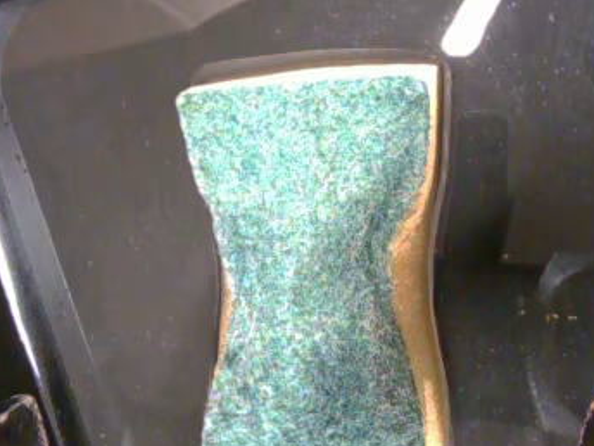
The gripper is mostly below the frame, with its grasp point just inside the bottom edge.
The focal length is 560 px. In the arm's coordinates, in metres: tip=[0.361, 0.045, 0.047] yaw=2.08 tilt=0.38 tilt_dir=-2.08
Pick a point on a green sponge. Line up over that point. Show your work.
Green sponge: at (315, 263)
Going straight down, the gripper lands at: (334, 372)
Offset right in the image: about -0.005 m
Offset up in the image: about 0.024 m
Image right, in the arm's axes = (cos(yaw), sin(yaw)) = (cos(2.08), sin(2.08)) = (-0.487, 0.873)
Image up, in the arm's axes = (-sin(yaw), cos(yaw)) = (-0.873, -0.487)
Move = offset right * image right + offset up * image up = -0.005 * (-0.487, 0.873) + 0.024 * (-0.873, -0.487) = (-0.019, -0.016) m
Target = tip + move = (0.361, 0.045) + (-0.019, -0.016) = (0.342, 0.029) m
Distance to move = sqrt((-0.019)^2 + (-0.016)^2) = 0.025 m
Lined up to begin with (within 0.02 m)? 0.025 >= 0.02, so no
